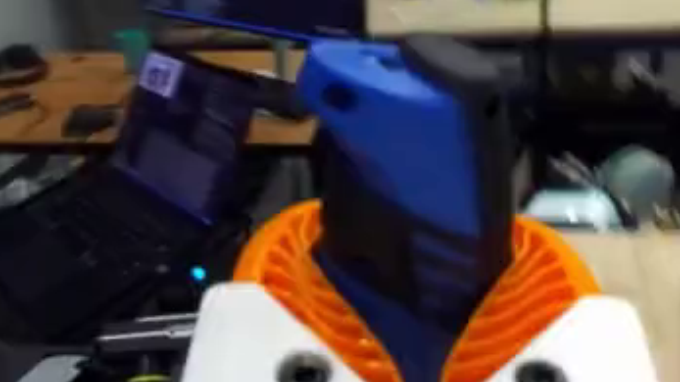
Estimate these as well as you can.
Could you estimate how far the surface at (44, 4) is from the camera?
Roughly 3.704 meters

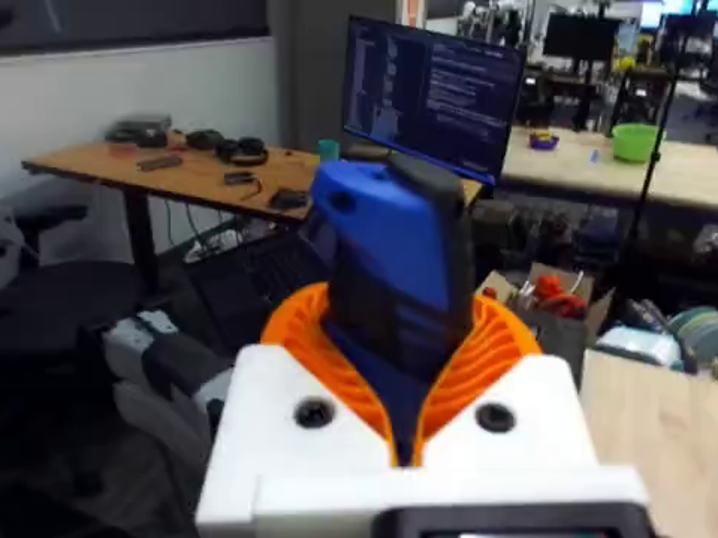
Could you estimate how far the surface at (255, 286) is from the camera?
Roughly 1.111 meters

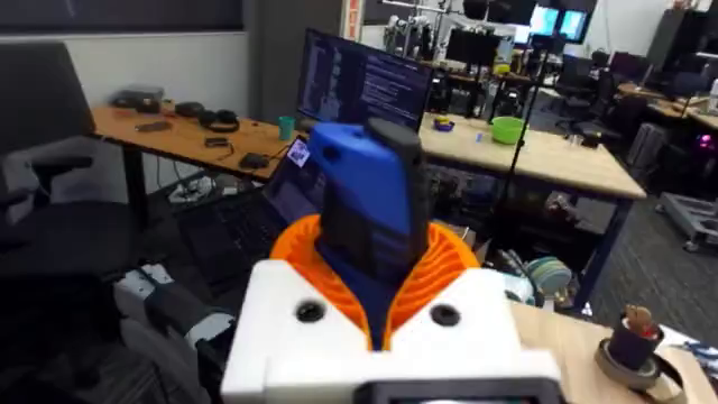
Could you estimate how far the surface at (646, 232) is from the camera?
Roughly 3.518 meters

